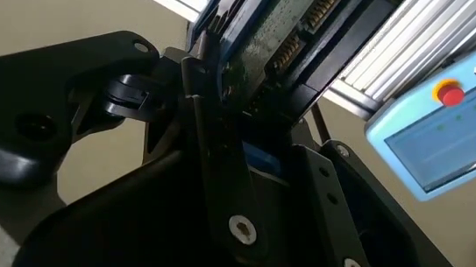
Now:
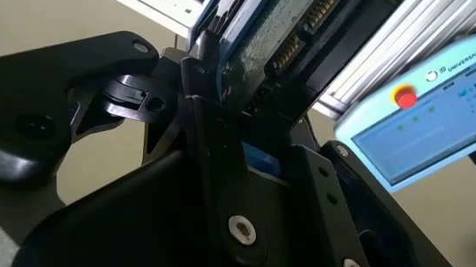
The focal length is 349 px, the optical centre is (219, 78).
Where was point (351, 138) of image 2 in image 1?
[385, 140]
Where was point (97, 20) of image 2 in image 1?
[98, 14]
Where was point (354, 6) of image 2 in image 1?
moved
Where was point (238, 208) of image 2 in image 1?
on the gripper
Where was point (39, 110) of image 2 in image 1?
on the gripper
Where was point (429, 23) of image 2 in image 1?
out of view
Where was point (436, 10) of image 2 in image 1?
out of view
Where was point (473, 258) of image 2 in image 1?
out of view
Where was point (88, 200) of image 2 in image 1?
on the gripper
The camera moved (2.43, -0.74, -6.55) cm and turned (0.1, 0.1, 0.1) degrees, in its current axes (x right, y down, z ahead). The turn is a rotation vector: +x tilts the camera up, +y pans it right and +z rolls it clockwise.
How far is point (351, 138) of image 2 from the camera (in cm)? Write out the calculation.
In image 1: (385, 140)
Lens distortion: small
With the camera's turn undone = (385, 140) rotated by (-0.1, -0.1, -0.1) degrees = (384, 140)
Disparity in x = 384 − 351 = 33 px
Pixels from centre = 384 − 219 = 165 px
Depth = (focal length × move right − pixels from centre × move ahead) / disparity = (349 × 2.43 − 165 × (-6.55)) / 33 = (848.07 − (-1080.75)) / 33 = 1928.82 / 33 = 58.4 cm
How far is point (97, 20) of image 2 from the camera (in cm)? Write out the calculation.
In image 1: (98, 14)
Lens distortion: small
With the camera's turn undone = (98, 14) rotated by (-0.1, -0.1, -0.1) degrees = (97, 15)
Disparity in y = 15 − 20 = -5 px, too small to triangulate
Depth by eye ≈ 139.4 cm
